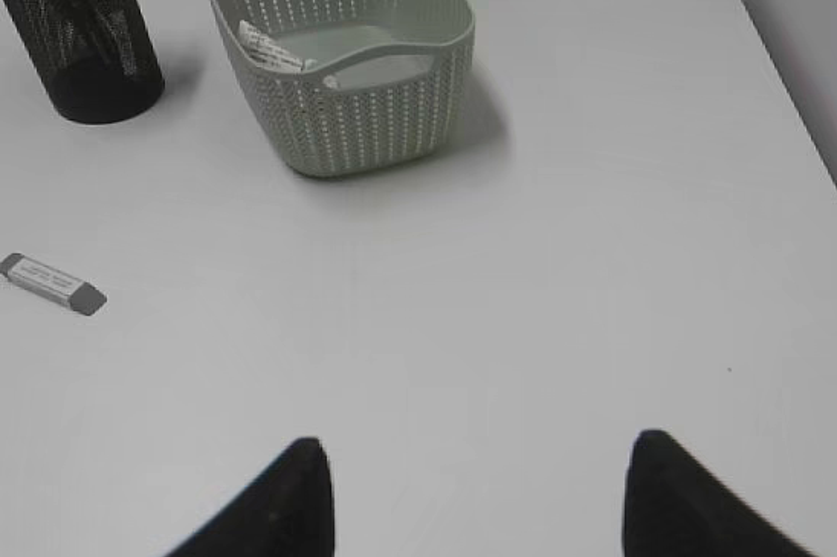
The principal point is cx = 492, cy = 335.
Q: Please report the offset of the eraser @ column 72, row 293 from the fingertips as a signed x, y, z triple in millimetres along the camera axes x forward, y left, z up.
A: (297, 231, 48)
